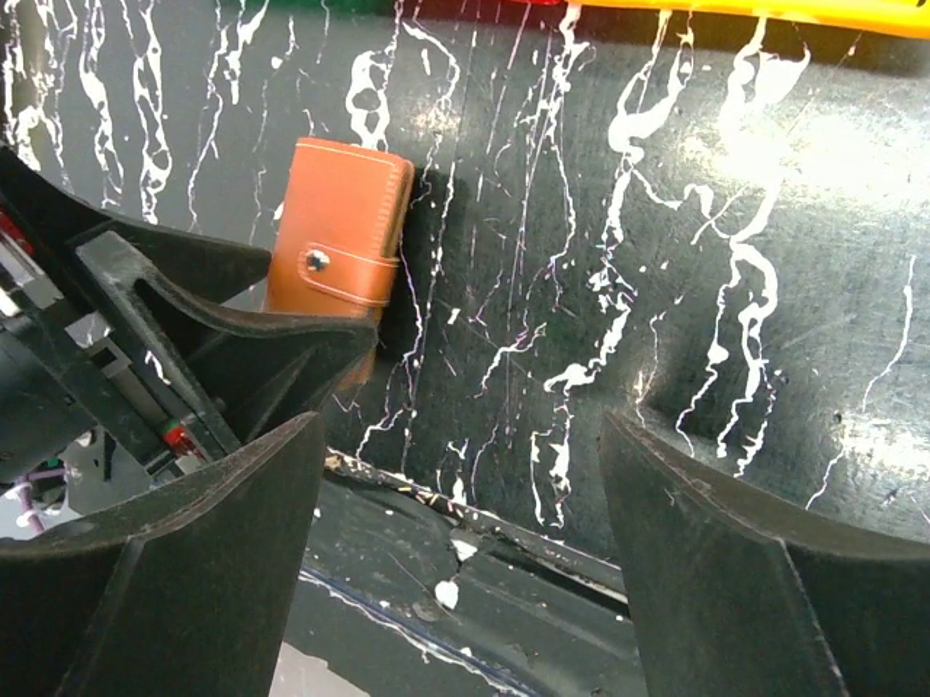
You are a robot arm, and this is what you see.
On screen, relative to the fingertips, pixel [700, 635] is lower.
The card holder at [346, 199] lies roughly 151 mm from the fingertips.
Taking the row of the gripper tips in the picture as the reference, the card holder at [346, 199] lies above it.
